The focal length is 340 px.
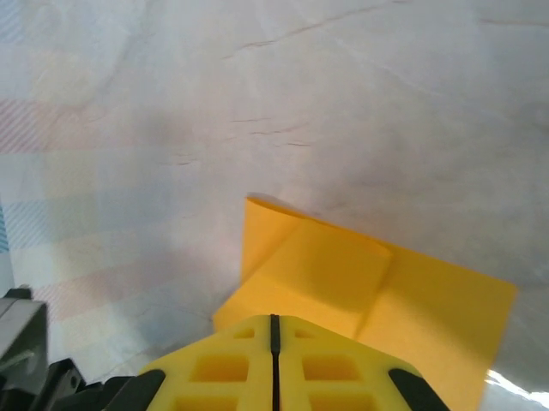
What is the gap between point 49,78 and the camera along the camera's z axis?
0.279 meters

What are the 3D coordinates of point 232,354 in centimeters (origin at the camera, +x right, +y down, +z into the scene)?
(-0.8, 3.1, 6.9)

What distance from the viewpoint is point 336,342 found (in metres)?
0.073

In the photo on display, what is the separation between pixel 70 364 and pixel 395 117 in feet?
0.671

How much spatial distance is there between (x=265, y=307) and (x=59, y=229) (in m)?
0.280

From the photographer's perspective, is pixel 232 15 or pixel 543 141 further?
pixel 232 15

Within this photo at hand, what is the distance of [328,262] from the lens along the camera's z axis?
0.376 feet

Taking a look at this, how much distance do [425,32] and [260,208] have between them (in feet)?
0.259

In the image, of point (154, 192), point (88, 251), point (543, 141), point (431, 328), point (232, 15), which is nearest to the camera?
point (543, 141)

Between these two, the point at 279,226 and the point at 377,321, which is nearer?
the point at 377,321

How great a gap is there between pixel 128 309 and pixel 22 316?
126 millimetres

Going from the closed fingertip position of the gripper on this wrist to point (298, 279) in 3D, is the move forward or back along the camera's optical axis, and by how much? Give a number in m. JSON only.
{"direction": "forward", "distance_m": 0.032}

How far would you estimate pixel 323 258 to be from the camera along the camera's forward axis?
116 mm

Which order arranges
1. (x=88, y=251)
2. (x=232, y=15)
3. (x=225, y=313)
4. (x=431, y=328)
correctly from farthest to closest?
(x=88, y=251)
(x=225, y=313)
(x=232, y=15)
(x=431, y=328)

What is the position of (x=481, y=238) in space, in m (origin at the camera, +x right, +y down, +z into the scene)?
(0.052, 0.008, 0.082)

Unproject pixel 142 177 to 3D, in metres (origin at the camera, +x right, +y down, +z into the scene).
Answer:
(-0.074, -0.017, 0.196)

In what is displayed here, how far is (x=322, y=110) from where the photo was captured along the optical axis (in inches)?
4.22

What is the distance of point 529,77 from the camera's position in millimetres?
71

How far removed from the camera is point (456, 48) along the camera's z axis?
0.079m

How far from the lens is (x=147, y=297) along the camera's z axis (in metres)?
0.219

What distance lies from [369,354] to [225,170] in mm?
97

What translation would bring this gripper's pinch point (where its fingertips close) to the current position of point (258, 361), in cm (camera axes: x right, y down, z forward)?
(-0.4, -0.5, -2.7)

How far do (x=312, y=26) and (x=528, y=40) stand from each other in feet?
0.189

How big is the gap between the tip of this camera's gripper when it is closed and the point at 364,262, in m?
0.035

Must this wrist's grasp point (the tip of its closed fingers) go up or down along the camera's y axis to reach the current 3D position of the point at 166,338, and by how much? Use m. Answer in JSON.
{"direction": "down", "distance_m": 0.047}

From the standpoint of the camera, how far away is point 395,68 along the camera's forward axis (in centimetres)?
9.0

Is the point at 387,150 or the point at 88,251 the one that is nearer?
the point at 387,150
